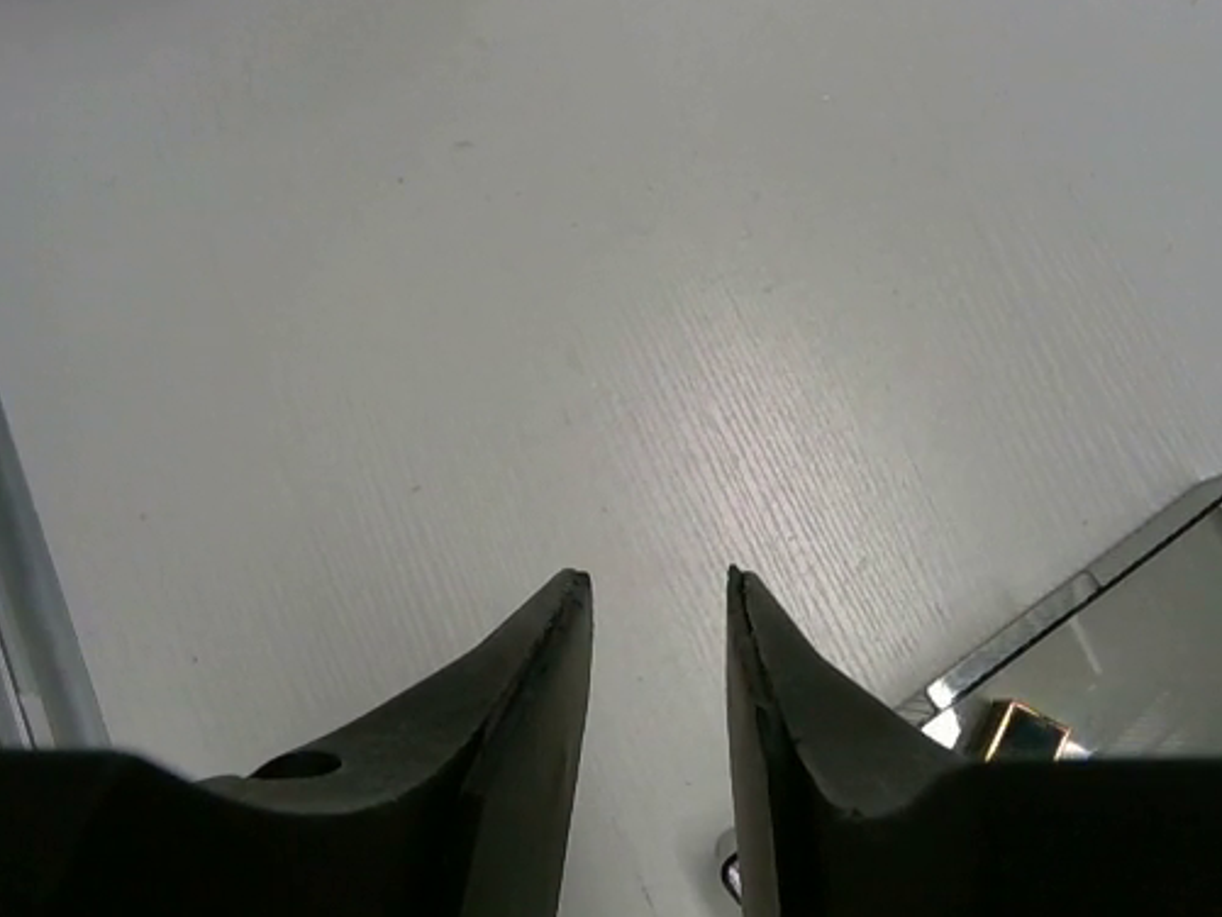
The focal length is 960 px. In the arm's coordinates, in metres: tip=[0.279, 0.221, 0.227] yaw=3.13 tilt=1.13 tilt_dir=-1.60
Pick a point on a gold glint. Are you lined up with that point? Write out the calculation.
Gold glint: at (1020, 732)
Going straight down, the gripper lands at: (651, 669)
Gap right in the image ≈ 0.134 m
Gap up in the image ≈ -0.021 m
Image right, in the arm's axes = (cos(yaw), sin(yaw)) = (cos(3.13), sin(3.13)) = (-1.000, 0.012)
Image up, in the arm's axes = (-sin(yaw), cos(yaw)) = (-0.012, -1.000)
Move = gap right × image right + gap up × image up = 0.134 × (-1.000, 0.012) + (-0.021) × (-0.012, -1.000) = (-0.134, 0.023) m
New position = tip + move = (0.279, 0.221) + (-0.134, 0.023) = (0.145, 0.244) m
Length of the move = √((-0.134)² + 0.023²) = 0.136 m
Lined up (within 0.02 m)? 0.136 ≥ 0.02, so no
